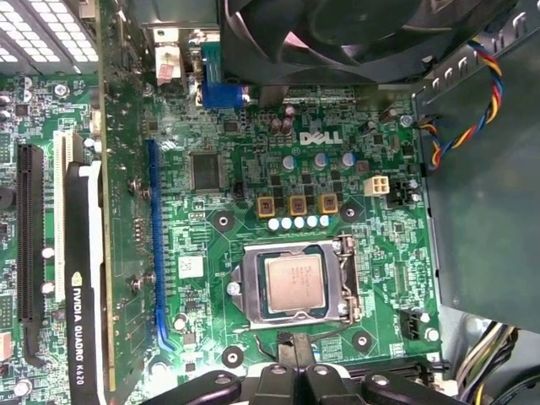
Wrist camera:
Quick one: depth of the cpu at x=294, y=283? Its depth is about 186 millimetres.
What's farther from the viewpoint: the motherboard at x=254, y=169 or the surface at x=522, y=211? It's the motherboard at x=254, y=169.
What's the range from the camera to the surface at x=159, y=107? I'd say 192 millimetres.
